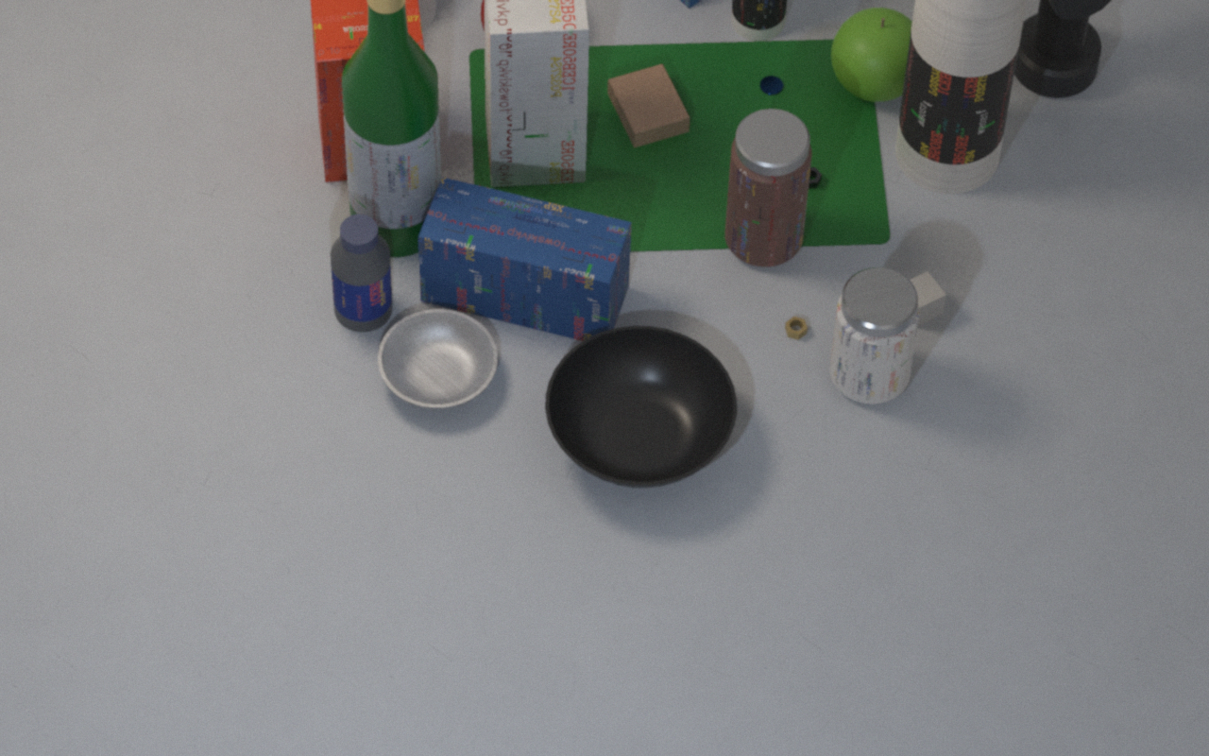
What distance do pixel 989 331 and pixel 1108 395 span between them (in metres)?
0.111

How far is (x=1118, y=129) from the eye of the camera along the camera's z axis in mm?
3175

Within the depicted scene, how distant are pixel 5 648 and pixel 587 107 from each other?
64.2 centimetres

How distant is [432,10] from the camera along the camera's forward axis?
10.552 feet

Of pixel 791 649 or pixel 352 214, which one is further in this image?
pixel 352 214

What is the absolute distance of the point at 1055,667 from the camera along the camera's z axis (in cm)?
287.7

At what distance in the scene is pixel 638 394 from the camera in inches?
118.37

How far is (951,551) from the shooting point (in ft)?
9.628

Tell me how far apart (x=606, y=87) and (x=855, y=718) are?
2.093 feet

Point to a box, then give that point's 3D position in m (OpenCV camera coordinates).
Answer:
[648,105], at (0.037, -0.229, 3.152)

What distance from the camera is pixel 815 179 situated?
3126 millimetres

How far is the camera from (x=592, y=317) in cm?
300.8

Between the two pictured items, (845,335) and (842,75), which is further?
(842,75)

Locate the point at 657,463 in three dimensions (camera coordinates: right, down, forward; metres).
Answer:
(0.042, 0.068, 2.971)

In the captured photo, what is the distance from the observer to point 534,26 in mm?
2965

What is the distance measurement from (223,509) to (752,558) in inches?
16.41

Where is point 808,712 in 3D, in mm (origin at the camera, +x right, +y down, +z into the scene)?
(156, 254, 2851)
